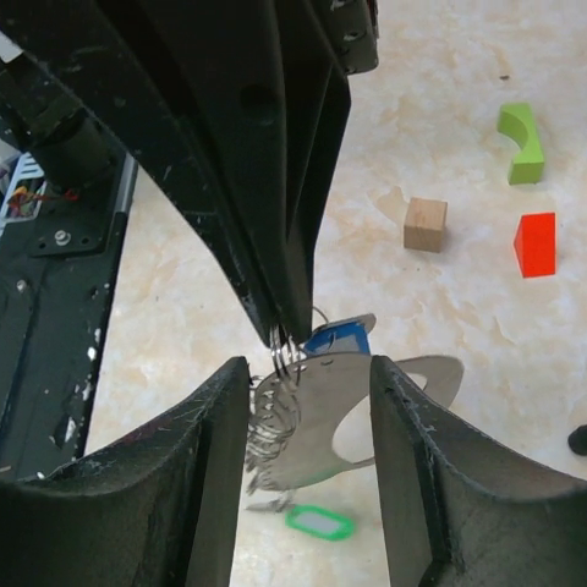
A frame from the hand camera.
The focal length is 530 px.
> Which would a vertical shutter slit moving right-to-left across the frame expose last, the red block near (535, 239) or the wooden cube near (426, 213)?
the wooden cube
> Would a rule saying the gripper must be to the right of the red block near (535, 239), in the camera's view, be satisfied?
no
